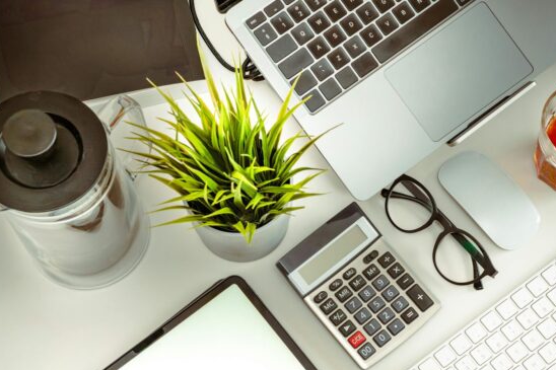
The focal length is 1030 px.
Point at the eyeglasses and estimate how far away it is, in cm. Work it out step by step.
Location: (425, 213)
Opposite edges: (391, 186), (483, 287)
Apparent size = sqrt((483 - 391)^2 + (287 - 186)^2) = 137 px
Actual size: about 13.7 cm
Distance = focal length * actual size / apparent size = 1030 * 13.7 / 137 = 103.0 cm
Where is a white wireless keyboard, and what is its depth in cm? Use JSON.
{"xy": [525, 360], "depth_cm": 98.8}
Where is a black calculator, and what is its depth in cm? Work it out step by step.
Location: (358, 286)
Opposite edges: (314, 233), (403, 341)
Apparent size = sqrt((403 - 314)^2 + (341 - 233)^2) = 140 px
Actual size: about 13.4 cm
Distance = focal length * actual size / apparent size = 1030 * 13.4 / 140 = 98.6 cm
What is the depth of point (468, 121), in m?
1.002
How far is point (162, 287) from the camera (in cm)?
99.4
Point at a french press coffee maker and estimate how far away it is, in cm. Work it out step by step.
Location: (63, 185)
Opposite edges: (12, 97), (120, 278)
Apparent size = sqrt((120 - 12)^2 + (278 - 97)^2) = 211 px
Actual size: about 16.4 cm
Distance = focal length * actual size / apparent size = 1030 * 16.4 / 211 = 80.1 cm
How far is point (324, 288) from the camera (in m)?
0.982
